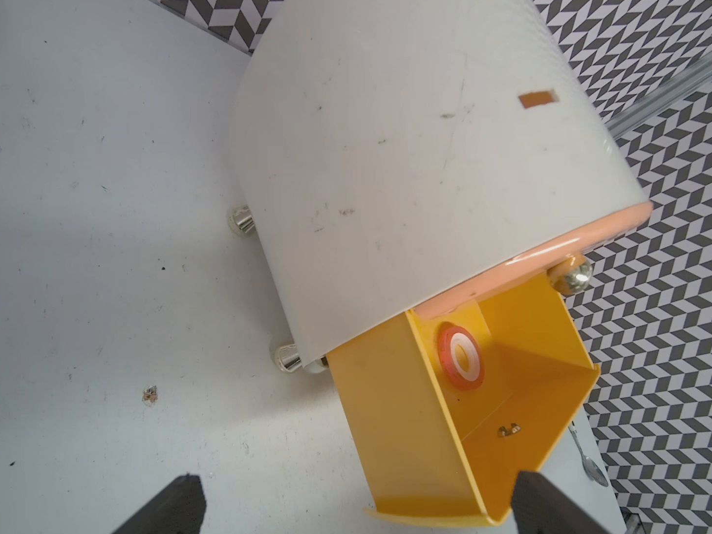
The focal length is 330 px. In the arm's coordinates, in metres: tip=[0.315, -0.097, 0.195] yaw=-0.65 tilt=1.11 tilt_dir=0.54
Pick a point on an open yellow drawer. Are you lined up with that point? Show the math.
Open yellow drawer: at (394, 388)
Spot straight below the gripper: (175, 482)
Error right in the image ≈ 0.059 m
Error up in the image ≈ 0.038 m
Image right, in the arm's axes = (cos(yaw), sin(yaw)) = (cos(-0.65), sin(-0.65)) = (0.796, -0.605)
Image up, in the arm's axes = (-sin(yaw), cos(yaw)) = (0.605, 0.796)
Move = error right * image right + error up * image up = 0.059 * (0.796, -0.605) + 0.038 * (0.605, 0.796) = (0.070, -0.005) m
Target = tip + move = (0.315, -0.097) + (0.070, -0.005) = (0.385, -0.102) m
Length of the move = sqrt(0.070^2 + (-0.005)^2) = 0.070 m
Lined up (within 0.02 m)? 0.070 >= 0.02, so no
